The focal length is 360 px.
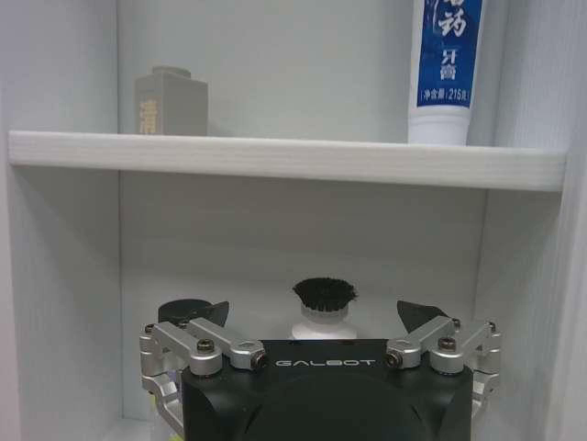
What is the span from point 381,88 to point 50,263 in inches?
9.35

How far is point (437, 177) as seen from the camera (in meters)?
0.156

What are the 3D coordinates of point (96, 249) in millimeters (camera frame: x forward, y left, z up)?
(256, 143, -18)

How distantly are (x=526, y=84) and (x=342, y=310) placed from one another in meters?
0.155

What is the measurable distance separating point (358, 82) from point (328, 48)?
30 millimetres

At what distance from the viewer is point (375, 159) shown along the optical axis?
15.8cm

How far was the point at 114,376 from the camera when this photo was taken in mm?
282

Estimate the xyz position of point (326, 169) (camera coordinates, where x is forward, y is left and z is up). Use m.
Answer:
(0.162, -0.014, 0.025)

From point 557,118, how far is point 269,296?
20.3 cm

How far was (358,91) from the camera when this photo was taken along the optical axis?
243 mm

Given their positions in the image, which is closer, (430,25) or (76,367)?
(430,25)

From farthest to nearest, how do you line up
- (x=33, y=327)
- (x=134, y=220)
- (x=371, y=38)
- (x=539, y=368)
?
(x=134, y=220) > (x=371, y=38) > (x=33, y=327) > (x=539, y=368)

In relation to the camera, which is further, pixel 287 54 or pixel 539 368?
pixel 287 54

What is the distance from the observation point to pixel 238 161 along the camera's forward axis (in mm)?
168

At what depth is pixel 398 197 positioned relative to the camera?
248 millimetres

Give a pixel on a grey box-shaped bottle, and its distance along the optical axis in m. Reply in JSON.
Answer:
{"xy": [171, 102], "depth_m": 0.208}

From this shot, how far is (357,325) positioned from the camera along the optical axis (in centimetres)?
26.2

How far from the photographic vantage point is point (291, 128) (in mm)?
253

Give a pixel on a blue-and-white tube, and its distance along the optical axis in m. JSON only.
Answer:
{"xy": [447, 69], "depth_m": 0.189}
